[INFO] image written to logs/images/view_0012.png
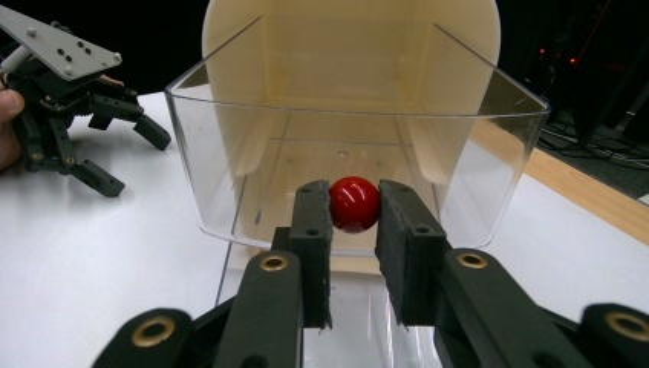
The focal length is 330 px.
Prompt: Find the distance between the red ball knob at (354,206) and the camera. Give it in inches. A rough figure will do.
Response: 4 in

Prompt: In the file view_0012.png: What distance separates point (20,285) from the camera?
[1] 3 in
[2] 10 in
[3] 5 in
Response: 2

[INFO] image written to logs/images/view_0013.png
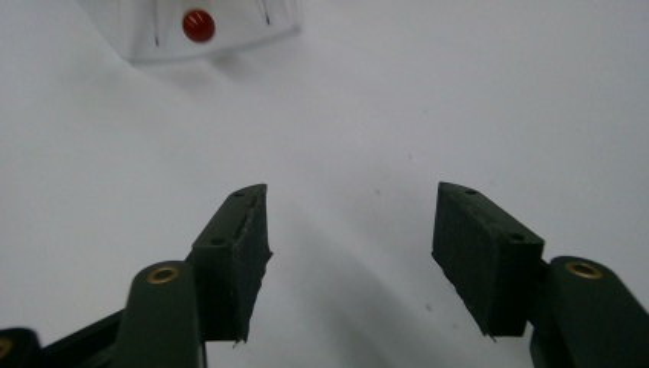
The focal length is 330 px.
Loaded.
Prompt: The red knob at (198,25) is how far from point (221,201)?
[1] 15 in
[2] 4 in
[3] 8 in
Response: 2

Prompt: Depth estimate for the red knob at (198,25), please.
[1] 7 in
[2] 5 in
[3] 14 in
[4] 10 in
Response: 1

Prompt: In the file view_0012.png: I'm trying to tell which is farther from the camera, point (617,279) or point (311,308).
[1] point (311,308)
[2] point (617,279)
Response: 2

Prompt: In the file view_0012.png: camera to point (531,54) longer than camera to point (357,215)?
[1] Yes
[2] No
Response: 1

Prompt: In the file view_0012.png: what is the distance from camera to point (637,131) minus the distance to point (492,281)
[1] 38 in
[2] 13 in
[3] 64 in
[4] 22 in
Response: 3

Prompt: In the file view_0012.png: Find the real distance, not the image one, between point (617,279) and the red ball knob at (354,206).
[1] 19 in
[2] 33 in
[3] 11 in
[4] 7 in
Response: 3

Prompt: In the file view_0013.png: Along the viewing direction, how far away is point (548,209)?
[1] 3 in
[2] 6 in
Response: 2

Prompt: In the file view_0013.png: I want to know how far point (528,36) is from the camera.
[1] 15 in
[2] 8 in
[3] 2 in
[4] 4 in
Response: 2

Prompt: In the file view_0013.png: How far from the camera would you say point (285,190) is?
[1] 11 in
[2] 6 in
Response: 2

